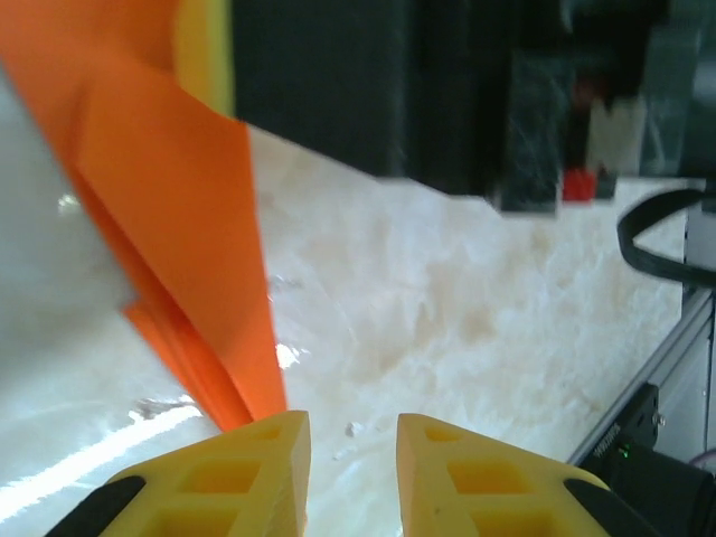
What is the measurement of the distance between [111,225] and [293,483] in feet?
0.27

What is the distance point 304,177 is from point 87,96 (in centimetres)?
6.7

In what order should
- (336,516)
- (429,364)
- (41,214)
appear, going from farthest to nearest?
(429,364) > (336,516) > (41,214)

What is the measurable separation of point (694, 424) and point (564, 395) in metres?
0.41

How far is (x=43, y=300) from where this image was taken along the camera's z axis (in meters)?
0.11

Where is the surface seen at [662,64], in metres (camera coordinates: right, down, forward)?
(0.044, -0.029, 0.062)

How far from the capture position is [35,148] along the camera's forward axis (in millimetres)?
103

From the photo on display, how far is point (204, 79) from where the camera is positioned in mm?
82

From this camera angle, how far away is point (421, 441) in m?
0.08

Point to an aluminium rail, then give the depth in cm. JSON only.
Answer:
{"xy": [668, 355], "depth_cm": 44.8}

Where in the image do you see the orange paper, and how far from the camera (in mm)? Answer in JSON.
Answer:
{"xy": [190, 224], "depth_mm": 127}

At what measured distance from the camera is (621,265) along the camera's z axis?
340mm

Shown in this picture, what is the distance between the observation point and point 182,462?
0.07 meters

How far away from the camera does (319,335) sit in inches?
6.46

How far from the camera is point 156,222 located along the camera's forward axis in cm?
12.1

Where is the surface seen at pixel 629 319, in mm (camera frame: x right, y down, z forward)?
(234, 40, 367)

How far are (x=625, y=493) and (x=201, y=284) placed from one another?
344 mm

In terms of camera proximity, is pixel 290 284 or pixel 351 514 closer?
pixel 290 284

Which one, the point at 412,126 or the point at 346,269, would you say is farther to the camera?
the point at 346,269
